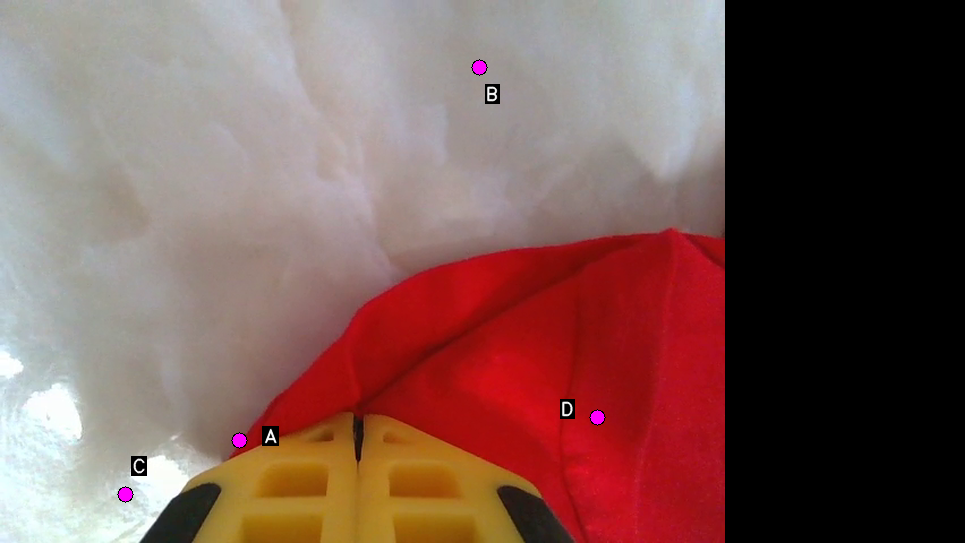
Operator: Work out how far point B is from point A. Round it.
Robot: Around 9cm, point to point.
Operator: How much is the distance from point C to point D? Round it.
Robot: About 10cm, straight-line.
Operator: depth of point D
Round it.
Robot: The camera is 10cm from point D.
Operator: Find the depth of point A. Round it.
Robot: Somewhere near 9cm.
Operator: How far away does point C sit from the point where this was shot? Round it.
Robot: Point C sits about 9cm away.
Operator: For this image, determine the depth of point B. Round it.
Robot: About 9cm.
